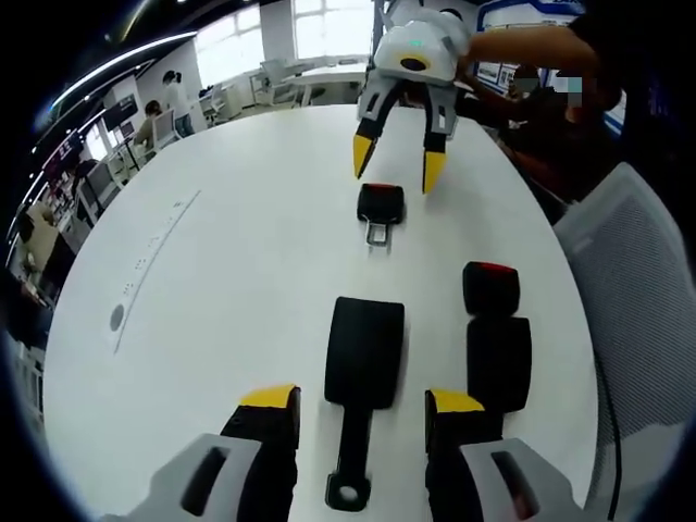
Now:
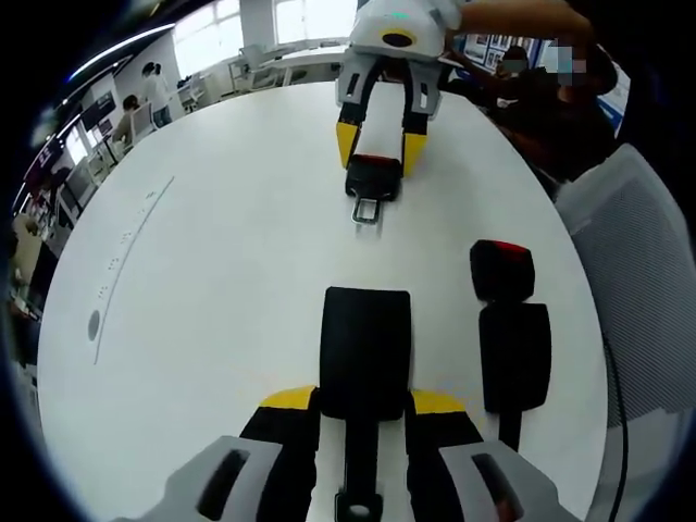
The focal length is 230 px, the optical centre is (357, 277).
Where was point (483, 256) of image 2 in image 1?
[472, 275]
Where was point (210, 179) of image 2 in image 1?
[235, 194]
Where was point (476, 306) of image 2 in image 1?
[465, 318]
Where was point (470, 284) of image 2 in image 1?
[461, 299]
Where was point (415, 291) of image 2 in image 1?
[412, 304]
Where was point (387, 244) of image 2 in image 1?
[395, 263]
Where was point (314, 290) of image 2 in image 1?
[322, 300]
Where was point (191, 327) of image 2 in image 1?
[216, 324]
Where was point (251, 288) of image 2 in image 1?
[272, 294]
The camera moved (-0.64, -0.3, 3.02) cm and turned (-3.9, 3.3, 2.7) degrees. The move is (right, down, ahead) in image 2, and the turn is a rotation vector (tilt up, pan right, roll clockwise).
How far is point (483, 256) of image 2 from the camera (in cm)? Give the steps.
In image 1: (472, 275)
Lens distortion: too large to triangulate
Depth by eye ≈ 15.8 cm
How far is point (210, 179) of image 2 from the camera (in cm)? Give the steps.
In image 1: (235, 194)
Lens distortion: too large to triangulate
Depth by eye ≈ 23.9 cm
